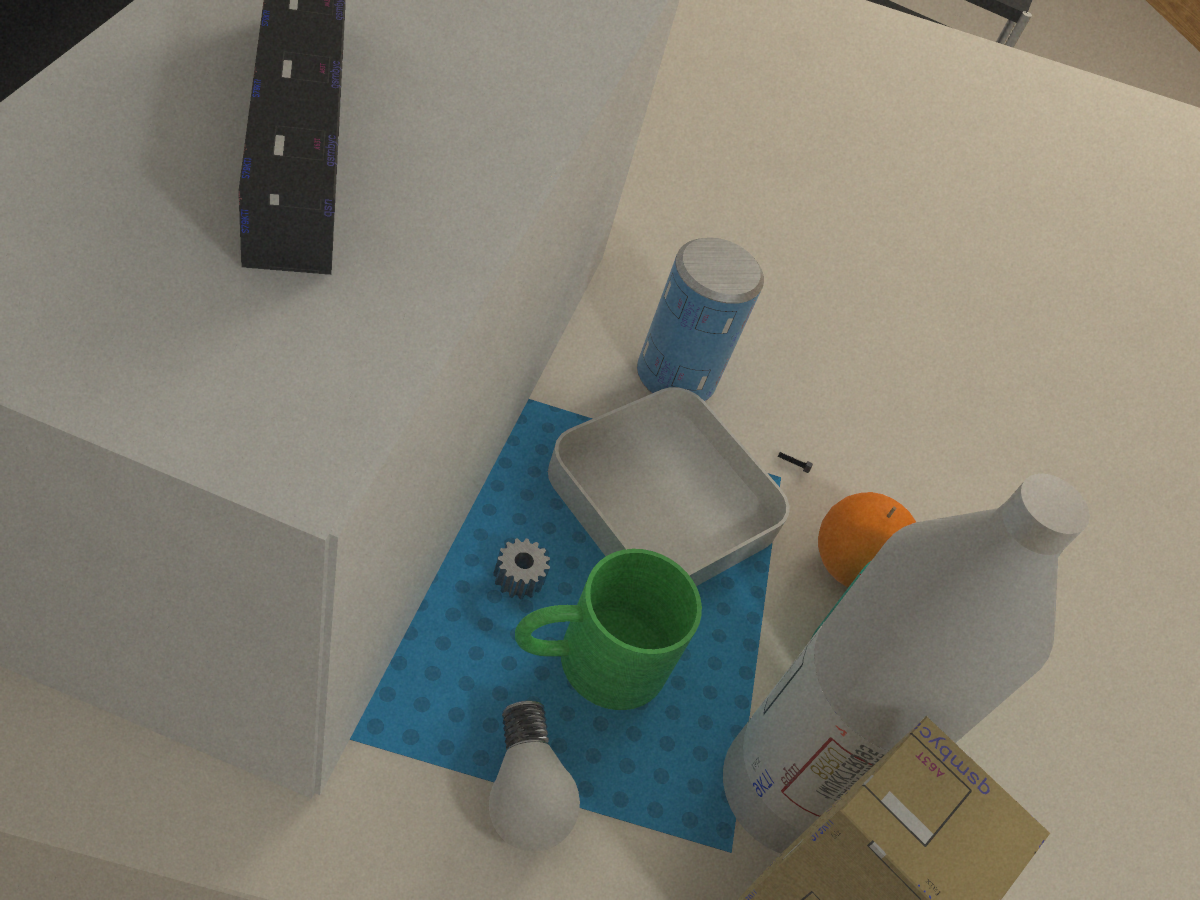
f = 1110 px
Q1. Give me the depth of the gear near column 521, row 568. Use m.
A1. 0.724

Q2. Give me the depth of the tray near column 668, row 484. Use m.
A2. 0.817

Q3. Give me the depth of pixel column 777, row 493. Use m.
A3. 0.807

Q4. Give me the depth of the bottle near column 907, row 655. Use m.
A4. 0.497

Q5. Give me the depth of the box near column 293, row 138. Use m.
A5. 0.488

